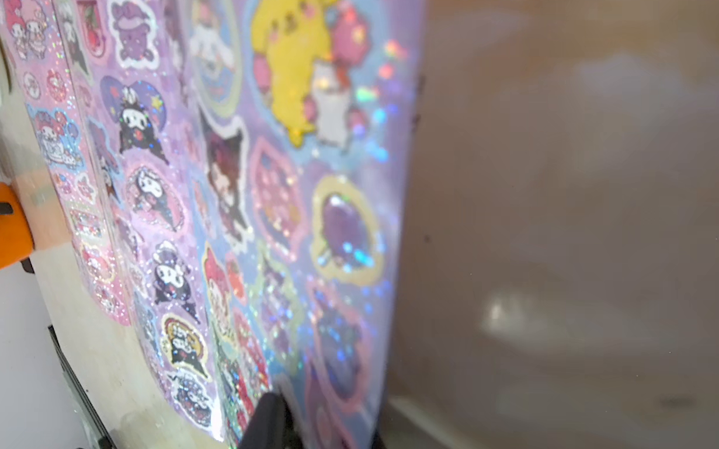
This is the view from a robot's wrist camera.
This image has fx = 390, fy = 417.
the depth at point (132, 239) in meters? Digits only.
0.147

In this picture, how far from the camera is point (45, 322) in meters? Digits only.
0.563

If I'm looking through this camera, how far away is point (124, 131) in meters? Digits only.
0.120

Point (252, 330): how much farther than point (455, 358) in meters? Digits only.
0.031

Say the depth of point (506, 354). Report lengths in meters. Digits only.
0.067

Tell me how far into the scene point (480, 323) sits, measured from the camera. Report lengths in meters. Digits only.
0.067

